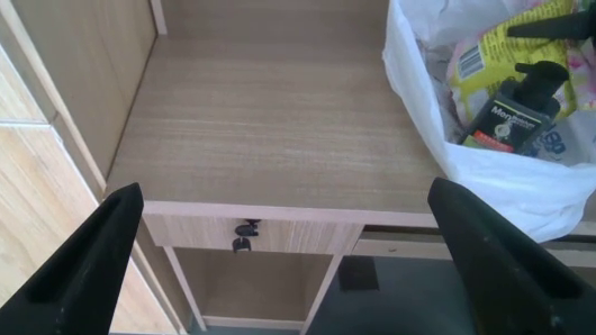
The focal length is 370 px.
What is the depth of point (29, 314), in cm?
7.7
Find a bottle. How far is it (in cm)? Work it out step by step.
Location: (521, 110)
Opposite edges: (497, 92), (543, 129)
Apparent size = √((543 - 497)² + (129 - 92)²) = 59 px
Real size ≈ 6.0 cm
Depth = focal length × real size / apparent size = 370 × 6.0 / 59 = 37.6 cm
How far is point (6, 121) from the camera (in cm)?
33.2
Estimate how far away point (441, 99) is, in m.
0.51
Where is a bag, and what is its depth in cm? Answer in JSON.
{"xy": [538, 189], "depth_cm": 34.9}
